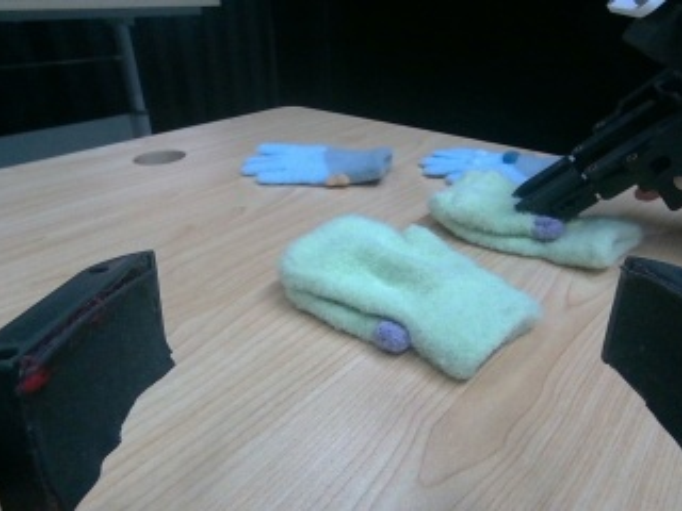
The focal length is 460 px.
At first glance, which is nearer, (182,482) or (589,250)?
(182,482)

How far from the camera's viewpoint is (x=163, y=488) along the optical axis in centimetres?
14.5

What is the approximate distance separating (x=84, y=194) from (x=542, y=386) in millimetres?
357

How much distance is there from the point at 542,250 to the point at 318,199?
0.540 feet

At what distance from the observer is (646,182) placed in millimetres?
241

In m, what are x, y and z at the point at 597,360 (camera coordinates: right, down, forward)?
(0.107, 0.044, 0.192)

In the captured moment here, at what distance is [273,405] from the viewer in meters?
0.174

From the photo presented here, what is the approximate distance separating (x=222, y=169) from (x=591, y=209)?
0.994ft

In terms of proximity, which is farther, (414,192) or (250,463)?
(414,192)

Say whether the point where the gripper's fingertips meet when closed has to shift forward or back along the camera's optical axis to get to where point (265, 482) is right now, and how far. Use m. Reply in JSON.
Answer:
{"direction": "forward", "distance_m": 0.033}

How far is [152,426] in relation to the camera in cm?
16.6

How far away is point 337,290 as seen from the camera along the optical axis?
0.211 meters

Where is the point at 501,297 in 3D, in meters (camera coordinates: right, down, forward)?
(0.071, 0.018, 0.205)

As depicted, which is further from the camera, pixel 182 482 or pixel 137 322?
pixel 182 482

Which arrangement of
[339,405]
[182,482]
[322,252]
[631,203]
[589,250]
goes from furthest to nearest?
[631,203]
[589,250]
[322,252]
[339,405]
[182,482]

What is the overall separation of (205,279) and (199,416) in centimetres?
9.8

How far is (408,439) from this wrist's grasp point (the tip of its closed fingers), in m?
0.074

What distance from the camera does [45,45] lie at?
4.856 feet

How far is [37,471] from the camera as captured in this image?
0.060m

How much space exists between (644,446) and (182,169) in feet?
1.277

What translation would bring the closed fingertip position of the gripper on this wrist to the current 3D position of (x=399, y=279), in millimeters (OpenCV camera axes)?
(18, 4, 101)

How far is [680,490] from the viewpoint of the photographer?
5.59 inches

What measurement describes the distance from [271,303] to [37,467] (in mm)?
173

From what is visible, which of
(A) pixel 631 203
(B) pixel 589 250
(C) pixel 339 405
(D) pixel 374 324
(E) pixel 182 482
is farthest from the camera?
(A) pixel 631 203

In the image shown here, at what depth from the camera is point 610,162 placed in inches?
9.56

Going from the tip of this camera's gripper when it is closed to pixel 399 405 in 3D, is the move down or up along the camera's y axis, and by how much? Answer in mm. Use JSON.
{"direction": "down", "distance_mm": 49}

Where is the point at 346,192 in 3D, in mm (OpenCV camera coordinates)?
(4, -50, 366)
